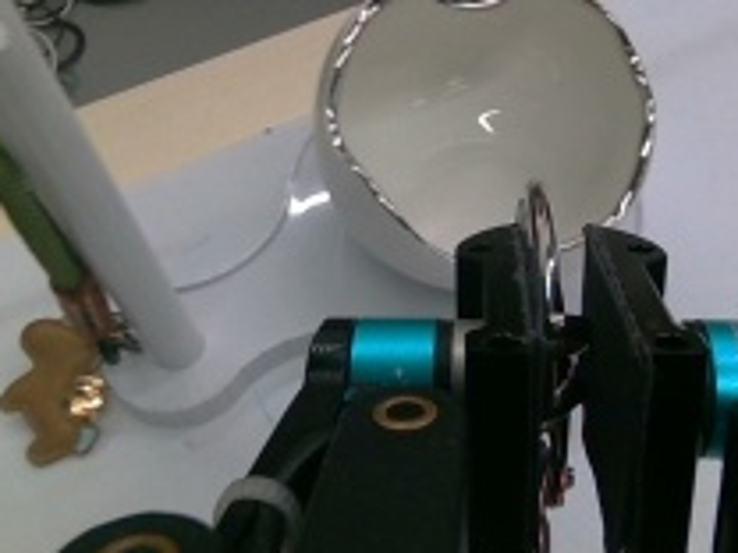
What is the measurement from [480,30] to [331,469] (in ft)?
0.946

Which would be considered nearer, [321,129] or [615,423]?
[615,423]

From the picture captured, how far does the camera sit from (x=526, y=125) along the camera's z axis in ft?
1.137

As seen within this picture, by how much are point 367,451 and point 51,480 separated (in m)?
0.291

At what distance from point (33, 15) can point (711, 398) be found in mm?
1496

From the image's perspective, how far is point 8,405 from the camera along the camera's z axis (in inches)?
13.03

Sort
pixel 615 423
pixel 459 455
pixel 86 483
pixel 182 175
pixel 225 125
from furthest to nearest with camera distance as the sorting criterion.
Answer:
pixel 225 125, pixel 182 175, pixel 86 483, pixel 615 423, pixel 459 455

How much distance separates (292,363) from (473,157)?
0.124 meters

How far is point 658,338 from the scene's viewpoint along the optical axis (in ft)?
0.262

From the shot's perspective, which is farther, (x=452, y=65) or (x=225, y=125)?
(x=225, y=125)

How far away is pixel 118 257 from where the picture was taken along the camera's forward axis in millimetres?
260

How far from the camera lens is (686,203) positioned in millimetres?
369

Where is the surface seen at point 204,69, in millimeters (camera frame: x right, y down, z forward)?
(-93, -119, 455)

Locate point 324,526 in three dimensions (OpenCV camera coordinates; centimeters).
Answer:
(-0.3, 1.9, 5.9)

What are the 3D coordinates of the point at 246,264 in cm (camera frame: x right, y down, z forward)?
(-5.3, -0.6, 35.2)

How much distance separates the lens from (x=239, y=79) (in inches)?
17.69

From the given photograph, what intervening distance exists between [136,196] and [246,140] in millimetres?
60

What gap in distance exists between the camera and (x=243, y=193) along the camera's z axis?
1.248 feet

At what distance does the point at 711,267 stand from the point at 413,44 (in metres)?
0.175

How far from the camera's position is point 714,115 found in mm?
395

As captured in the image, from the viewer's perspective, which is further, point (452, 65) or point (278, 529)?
point (452, 65)

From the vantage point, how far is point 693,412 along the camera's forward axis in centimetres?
7.7

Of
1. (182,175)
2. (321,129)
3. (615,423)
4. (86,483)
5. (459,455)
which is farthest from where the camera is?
(182,175)
